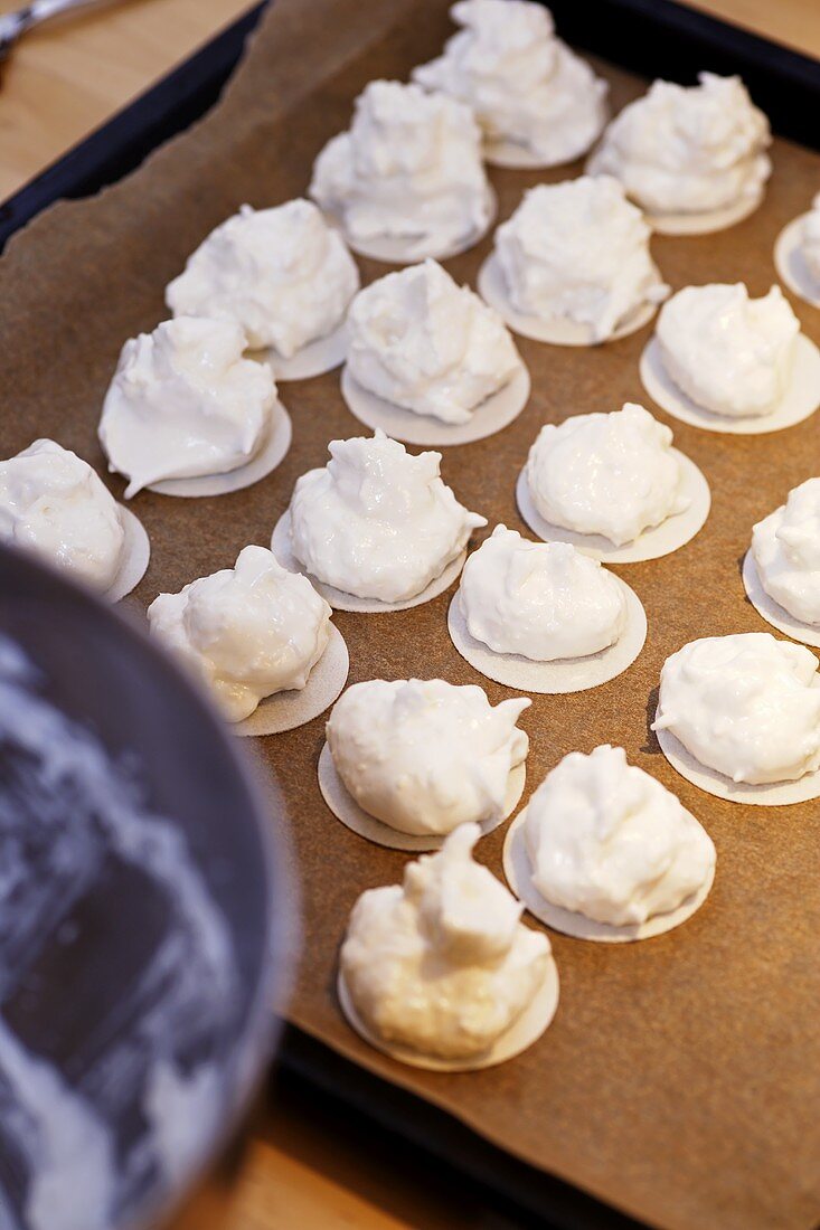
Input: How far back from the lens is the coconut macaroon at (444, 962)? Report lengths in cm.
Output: The depth is 52 centimetres.
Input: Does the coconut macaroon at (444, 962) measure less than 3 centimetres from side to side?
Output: No.
